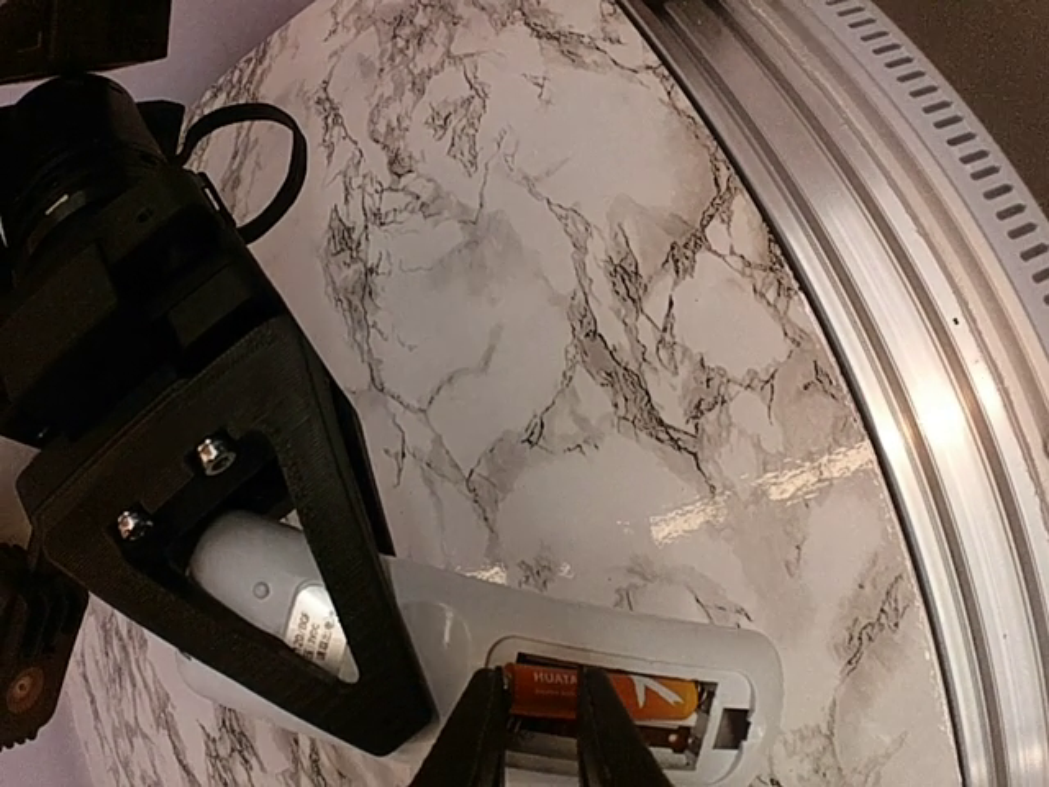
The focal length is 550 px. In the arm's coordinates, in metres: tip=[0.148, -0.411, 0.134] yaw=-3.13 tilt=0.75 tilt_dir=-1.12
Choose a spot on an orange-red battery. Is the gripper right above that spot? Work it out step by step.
Orange-red battery: at (544, 692)
Spot straight below the gripper: (541, 691)
Gap right in the image ≈ 0.000 m
Gap up in the image ≈ 0.000 m
Image right, in the arm's axes = (cos(yaw), sin(yaw)) = (cos(-3.13), sin(-3.13)) = (-1.000, -0.012)
Image up, in the arm's axes = (-sin(yaw), cos(yaw)) = (0.012, -1.000)
Move = gap right × image right + gap up × image up = 0.000 × (-1.000, -0.012) + 0.000 × (0.012, -1.000) = (0.000, 0.000) m
Target = tip + move = (0.148, -0.411) + (0.000, 0.000) = (0.148, -0.411) m
Length of the move = √(0.000² + 0.000²) = 0.000 m
Lined up (within 0.02 m)? 0.000 < 0.02, so yes
